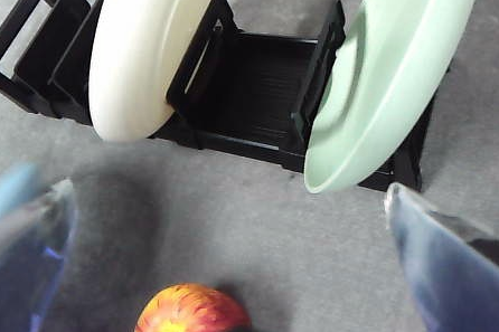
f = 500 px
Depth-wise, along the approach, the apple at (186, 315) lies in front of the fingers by 11.6 cm.
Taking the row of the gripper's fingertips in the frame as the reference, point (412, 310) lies below it.
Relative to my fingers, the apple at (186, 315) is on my left.
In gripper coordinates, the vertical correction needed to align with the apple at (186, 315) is 15.2 cm down.
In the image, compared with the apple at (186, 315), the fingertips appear higher.
